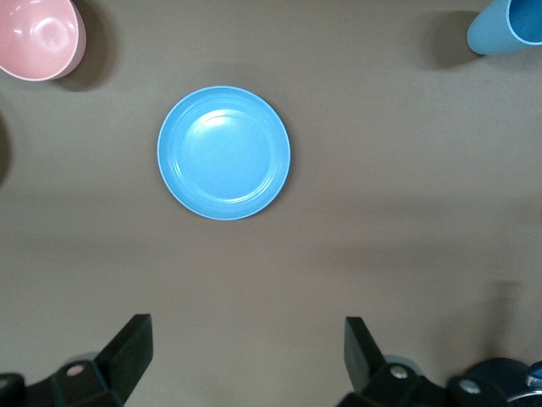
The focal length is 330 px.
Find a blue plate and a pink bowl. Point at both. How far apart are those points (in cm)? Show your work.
Blue plate: at (224, 153), depth ≈ 50.6 cm
Pink bowl: at (38, 36), depth ≈ 46.7 cm
Difference in the image plane ≈ 30.9 cm
Depth difference = 50.6 − 46.7 = 3.9 cm
Straight-line distance = √(difference in the image plane² + depth difference²) = √(30.9² + 3.9²) = 31.1 cm
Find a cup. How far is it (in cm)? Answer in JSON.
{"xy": [508, 25], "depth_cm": 38.7}
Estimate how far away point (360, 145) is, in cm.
50.5
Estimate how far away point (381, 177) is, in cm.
51.5
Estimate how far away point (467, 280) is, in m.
0.55
